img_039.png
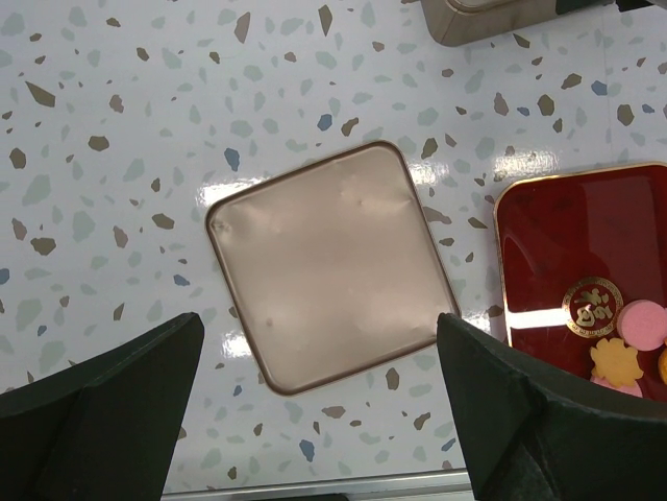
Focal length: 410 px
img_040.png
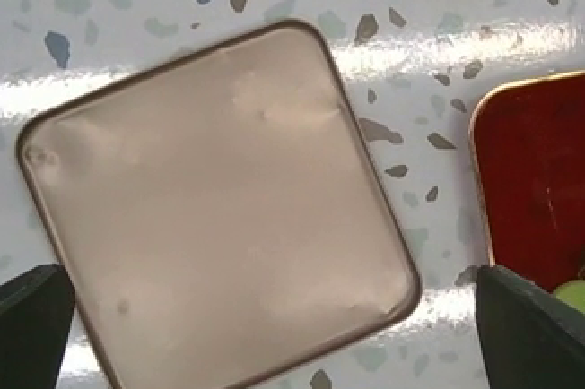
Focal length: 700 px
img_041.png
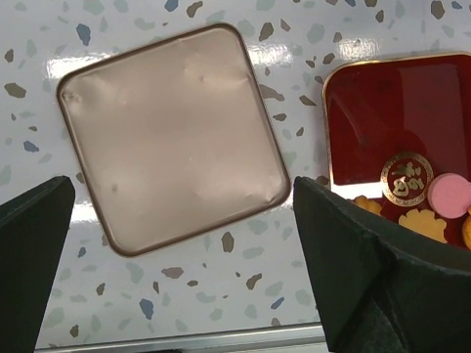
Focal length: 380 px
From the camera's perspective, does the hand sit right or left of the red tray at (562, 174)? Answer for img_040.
Left
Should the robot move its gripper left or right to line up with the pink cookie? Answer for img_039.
Right
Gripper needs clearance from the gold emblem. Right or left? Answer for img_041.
Left
